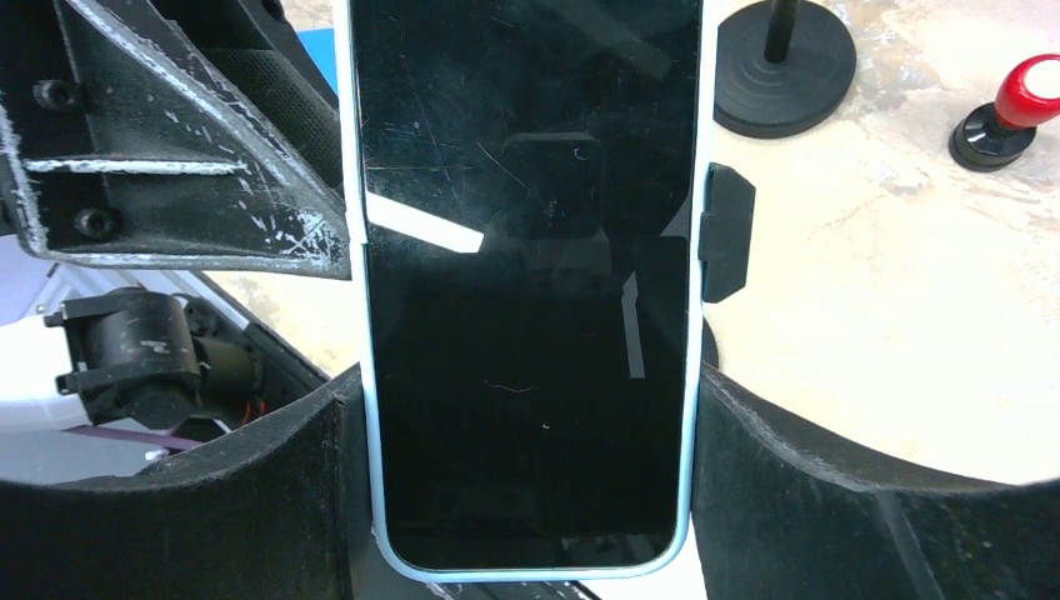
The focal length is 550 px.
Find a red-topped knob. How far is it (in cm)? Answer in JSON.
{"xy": [1028, 94], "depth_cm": 29.8}
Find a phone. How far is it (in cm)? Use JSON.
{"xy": [528, 105], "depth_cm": 10.3}
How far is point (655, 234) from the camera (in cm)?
10.8
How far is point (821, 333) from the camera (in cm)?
36.8
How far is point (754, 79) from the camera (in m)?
0.401
